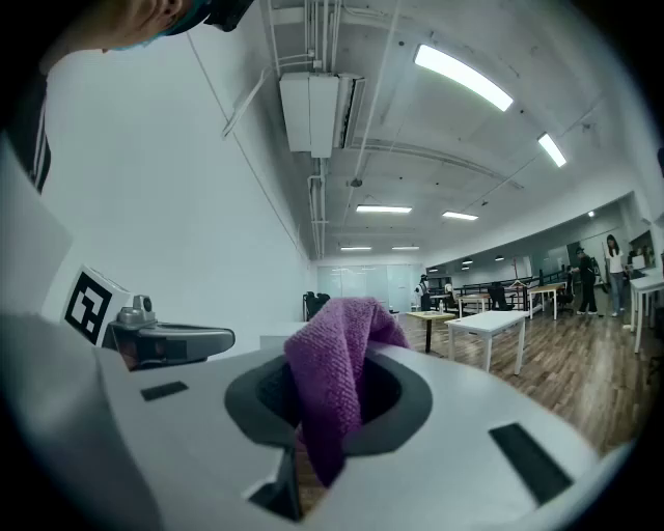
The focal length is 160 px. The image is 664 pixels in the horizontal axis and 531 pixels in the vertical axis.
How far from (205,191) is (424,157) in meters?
3.05

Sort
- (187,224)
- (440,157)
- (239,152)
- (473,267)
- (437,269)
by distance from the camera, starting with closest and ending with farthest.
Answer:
(187,224) < (239,152) < (440,157) < (473,267) < (437,269)

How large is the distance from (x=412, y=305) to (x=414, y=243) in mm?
2327

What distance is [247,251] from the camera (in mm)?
1103

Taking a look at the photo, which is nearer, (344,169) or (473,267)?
(344,169)

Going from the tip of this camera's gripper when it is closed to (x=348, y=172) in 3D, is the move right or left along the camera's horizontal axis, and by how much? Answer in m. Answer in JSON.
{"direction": "right", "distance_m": 0.375}

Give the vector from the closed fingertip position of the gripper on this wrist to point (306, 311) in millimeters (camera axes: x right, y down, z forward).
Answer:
(-639, 1264, 4017)

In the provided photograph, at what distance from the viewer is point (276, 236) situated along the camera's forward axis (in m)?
1.86

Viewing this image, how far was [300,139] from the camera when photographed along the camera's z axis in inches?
57.87

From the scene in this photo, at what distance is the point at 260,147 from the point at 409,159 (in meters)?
2.72

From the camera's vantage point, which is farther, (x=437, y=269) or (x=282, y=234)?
(x=437, y=269)

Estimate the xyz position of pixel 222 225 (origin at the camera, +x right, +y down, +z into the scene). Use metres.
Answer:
(-0.613, -0.215, 0.776)

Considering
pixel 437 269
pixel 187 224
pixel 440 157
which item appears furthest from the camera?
pixel 437 269

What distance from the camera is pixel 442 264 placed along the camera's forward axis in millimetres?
4863

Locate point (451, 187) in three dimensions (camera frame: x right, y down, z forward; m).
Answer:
(3.063, -1.922, 3.134)

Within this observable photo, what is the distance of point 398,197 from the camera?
12.653ft

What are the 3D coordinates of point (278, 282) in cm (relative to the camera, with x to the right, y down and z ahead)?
(-65.1, 24.4, 190.6)

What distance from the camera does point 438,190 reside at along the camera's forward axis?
335.6 centimetres

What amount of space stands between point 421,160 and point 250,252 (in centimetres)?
338.9

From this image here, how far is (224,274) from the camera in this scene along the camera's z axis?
80.1 centimetres

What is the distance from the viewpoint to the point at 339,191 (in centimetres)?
360.8

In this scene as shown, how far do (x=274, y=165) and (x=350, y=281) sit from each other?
429.1 cm

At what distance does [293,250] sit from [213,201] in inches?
87.07

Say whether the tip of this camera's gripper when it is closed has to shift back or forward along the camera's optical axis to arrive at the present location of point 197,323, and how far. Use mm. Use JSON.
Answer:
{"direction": "forward", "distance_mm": 438}

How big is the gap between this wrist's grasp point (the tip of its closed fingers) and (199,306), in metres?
0.76

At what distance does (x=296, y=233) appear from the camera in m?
3.14

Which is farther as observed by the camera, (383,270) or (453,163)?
(383,270)
